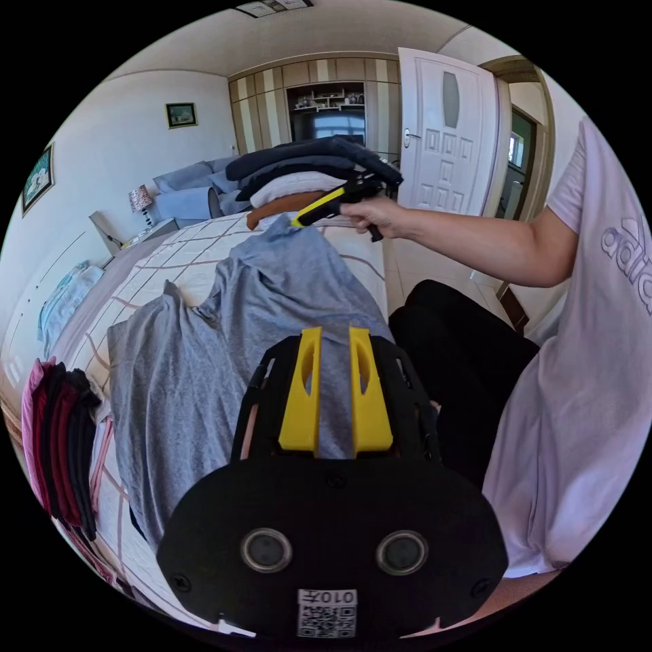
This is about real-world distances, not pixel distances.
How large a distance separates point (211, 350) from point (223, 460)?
0.167m

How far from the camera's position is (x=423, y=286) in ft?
1.534

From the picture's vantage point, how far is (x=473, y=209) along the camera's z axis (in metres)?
1.457

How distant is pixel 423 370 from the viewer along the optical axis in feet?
1.096

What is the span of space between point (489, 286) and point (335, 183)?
70.02 inches

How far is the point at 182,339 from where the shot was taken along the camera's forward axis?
295 millimetres

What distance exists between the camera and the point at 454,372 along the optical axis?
0.310 m

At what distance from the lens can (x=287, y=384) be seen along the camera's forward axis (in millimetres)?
84

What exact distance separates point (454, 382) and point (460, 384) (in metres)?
0.012

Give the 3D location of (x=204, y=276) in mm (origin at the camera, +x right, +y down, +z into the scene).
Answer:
(-345, -158, 452)

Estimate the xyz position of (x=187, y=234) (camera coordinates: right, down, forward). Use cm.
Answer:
(-73.2, -51.0, 75.1)

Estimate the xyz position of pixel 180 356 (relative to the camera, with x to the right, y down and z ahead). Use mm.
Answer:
(-257, 41, 273)

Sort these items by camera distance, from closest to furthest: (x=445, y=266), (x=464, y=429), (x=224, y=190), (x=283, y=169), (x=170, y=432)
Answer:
1. (x=170, y=432)
2. (x=464, y=429)
3. (x=283, y=169)
4. (x=445, y=266)
5. (x=224, y=190)

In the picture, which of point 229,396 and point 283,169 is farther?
point 283,169

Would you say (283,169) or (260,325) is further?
(283,169)

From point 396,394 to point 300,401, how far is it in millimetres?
42

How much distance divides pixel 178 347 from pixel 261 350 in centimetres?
17.2

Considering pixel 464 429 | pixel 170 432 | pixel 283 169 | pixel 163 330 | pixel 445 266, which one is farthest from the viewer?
pixel 445 266

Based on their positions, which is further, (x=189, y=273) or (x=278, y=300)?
(x=189, y=273)

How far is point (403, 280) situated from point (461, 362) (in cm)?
116.8

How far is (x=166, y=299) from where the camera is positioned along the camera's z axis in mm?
363

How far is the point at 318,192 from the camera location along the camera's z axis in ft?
1.572

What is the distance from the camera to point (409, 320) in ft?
1.334
